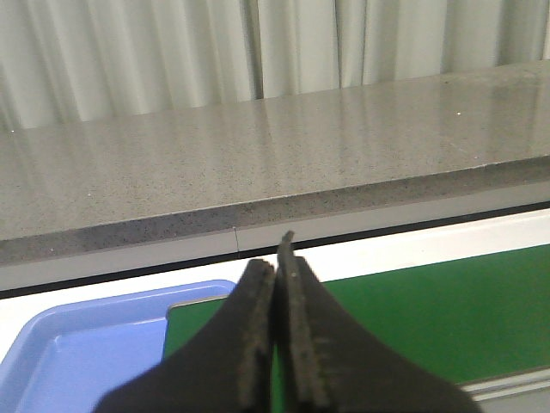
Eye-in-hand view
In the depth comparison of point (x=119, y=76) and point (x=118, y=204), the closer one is point (x=118, y=204).
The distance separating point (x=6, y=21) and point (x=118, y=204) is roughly 71.0 cm.
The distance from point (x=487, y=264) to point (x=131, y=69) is 98.3 cm.
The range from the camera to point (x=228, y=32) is 112.3 cm.
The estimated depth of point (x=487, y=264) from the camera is 45.1 cm.
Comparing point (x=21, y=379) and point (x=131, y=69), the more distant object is point (x=131, y=69).
